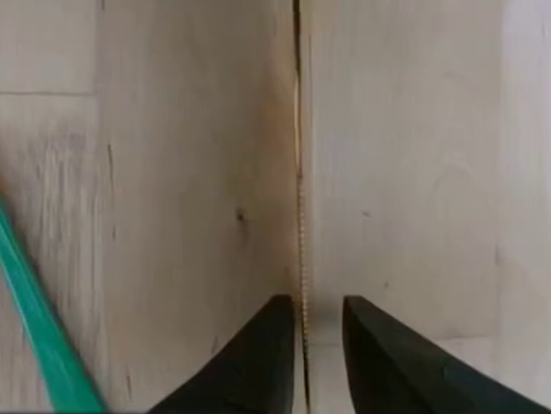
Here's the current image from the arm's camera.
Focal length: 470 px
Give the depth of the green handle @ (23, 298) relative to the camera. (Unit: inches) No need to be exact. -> Estimated at 4 inches.
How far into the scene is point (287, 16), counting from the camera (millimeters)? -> That's 102 millimeters.
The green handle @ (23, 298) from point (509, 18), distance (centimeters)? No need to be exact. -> Around 12 centimeters, point to point.
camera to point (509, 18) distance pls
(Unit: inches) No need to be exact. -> It's about 4 inches away.
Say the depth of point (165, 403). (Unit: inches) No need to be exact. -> Maybe 2 inches.
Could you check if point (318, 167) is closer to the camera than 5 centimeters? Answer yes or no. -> no
